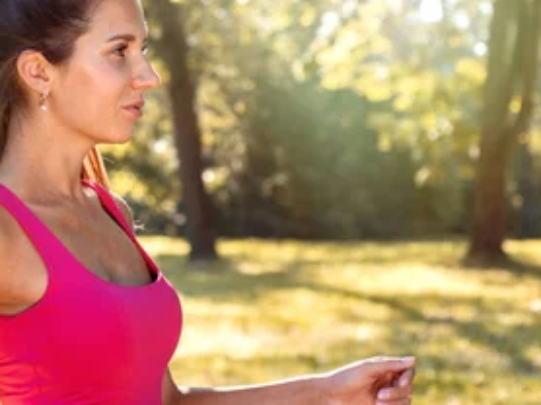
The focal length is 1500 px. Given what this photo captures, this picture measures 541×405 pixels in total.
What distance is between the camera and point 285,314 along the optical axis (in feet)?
59.0

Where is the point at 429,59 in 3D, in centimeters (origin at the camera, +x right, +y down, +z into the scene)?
(322, -290, 3049)

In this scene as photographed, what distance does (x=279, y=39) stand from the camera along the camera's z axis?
3973 centimetres

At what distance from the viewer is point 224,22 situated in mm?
30012

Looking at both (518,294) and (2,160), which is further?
(518,294)

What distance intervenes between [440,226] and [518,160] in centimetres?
424

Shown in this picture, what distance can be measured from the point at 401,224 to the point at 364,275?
1843 cm

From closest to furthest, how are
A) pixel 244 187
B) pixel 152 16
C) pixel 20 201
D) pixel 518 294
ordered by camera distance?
pixel 20 201
pixel 518 294
pixel 152 16
pixel 244 187

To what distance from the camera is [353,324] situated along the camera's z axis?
56.6ft

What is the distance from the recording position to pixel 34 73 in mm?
2743

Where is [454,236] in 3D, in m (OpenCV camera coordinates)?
(5.02, 0.93, 40.98)

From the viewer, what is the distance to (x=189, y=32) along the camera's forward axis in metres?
28.7

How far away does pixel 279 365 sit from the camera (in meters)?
14.0

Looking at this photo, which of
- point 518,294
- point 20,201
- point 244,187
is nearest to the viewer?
point 20,201

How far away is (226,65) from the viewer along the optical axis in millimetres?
31794

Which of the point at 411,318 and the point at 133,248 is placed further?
the point at 411,318

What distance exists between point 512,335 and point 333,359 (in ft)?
7.99

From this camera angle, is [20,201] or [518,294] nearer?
[20,201]

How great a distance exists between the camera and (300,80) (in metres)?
39.2

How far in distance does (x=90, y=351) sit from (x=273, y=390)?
63cm

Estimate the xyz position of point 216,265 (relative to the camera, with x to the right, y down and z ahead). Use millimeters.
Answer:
(-964, 1140, 27029)

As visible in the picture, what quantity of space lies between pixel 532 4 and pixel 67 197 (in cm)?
2222

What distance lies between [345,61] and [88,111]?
24897 mm
